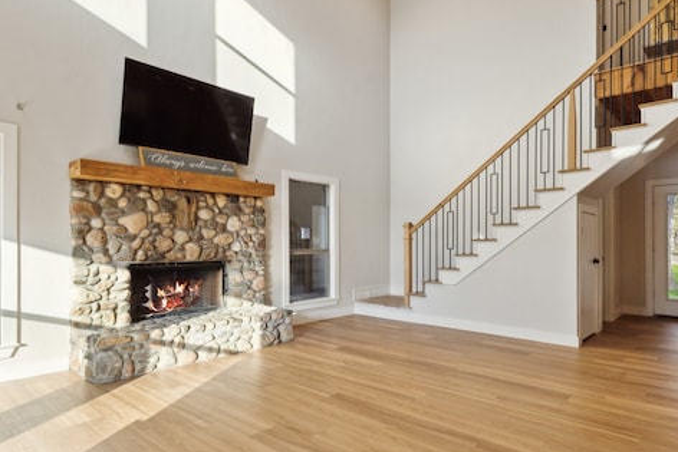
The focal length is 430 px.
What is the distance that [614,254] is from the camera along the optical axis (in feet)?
20.4

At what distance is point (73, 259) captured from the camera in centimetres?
414

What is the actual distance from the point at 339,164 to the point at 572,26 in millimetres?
3703

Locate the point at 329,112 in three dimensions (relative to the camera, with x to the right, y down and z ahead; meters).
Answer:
(-0.11, -1.71, 6.62)

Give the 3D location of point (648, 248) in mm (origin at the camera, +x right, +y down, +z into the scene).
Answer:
(4857, 359, 6258)

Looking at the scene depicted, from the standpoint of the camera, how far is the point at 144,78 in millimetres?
4591

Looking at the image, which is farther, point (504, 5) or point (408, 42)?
point (408, 42)

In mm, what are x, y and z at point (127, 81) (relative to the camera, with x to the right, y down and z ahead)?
(-2049, -1410, 4489)

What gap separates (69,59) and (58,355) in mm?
2712

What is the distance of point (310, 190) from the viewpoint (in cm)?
641

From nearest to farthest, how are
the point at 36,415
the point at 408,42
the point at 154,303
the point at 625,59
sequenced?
the point at 36,415 < the point at 154,303 < the point at 625,59 < the point at 408,42

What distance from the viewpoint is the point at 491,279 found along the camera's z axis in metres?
5.13

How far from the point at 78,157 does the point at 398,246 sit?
476 centimetres

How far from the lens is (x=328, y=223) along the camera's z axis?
659 cm

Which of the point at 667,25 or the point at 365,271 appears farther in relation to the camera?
the point at 365,271

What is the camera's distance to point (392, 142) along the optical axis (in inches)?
297

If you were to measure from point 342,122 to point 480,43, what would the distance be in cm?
242

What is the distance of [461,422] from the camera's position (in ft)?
8.63

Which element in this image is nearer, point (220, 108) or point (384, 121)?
point (220, 108)

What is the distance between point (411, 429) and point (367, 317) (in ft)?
12.6

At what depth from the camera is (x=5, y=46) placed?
3953mm

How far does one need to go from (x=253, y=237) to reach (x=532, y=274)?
11.1 ft

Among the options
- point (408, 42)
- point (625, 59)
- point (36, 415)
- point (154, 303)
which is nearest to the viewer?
point (36, 415)
